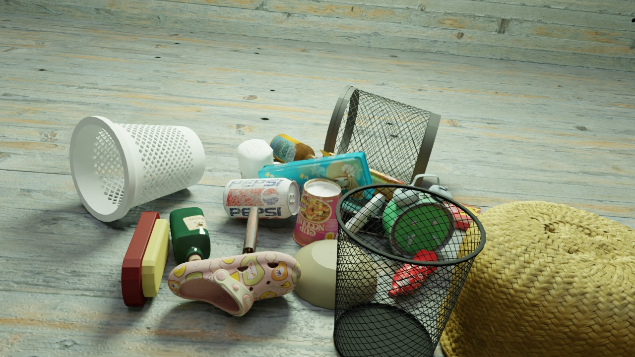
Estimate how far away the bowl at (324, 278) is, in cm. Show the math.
Opposite edges: (294, 289), (375, 288)
True size across the line of sight ~ 13.7 cm
Size in pixels = sqrt((375 - 294)**2 + (289 - 288)**2) = 81 px
Focal length ~ 460 px
Distance from the camera = focal length * true size / size in pixels = 460 * 13.7 / 81 = 77.8 cm
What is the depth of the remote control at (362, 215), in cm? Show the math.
Opposite edges: (348, 230), (384, 195)
True size across the line of sight ~ 9.4 cm
Size in pixels = sqrt((384 - 348)**2 + (230 - 195)**2) = 50 px
Distance from the camera = focal length * true size / size in pixels = 460 * 9.4 / 50 = 86.5 cm
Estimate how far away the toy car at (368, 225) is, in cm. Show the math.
Opposite edges: (353, 232), (385, 232)
True size across the line of sight ~ 6.4 cm
Size in pixels = 385 - 353 = 32 px
Distance from the camera = focal length * true size / size in pixels = 460 * 6.4 / 32 = 92.0 cm
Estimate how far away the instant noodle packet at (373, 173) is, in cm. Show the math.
Opposite edges: (320, 149), (404, 183)
True size across the line of sight ~ 19.1 cm
Size in pixels = sqrt((404 - 320)**2 + (183 - 149)**2) = 91 px
Distance from the camera = focal length * true size / size in pixels = 460 * 19.1 / 91 = 96.5 cm
